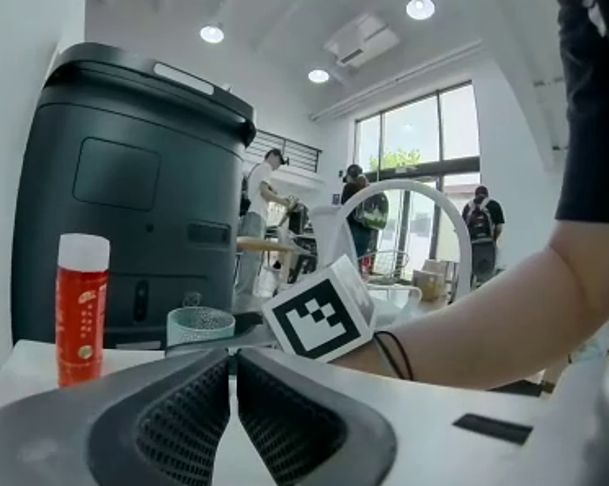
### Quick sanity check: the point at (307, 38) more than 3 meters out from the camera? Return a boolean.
true

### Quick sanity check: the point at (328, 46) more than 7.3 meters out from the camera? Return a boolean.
false

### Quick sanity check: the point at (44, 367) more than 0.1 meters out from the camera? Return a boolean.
true

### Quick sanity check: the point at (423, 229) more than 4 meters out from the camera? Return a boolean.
true

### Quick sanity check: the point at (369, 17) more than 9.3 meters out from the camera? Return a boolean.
false

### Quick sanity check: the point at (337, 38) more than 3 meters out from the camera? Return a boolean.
true

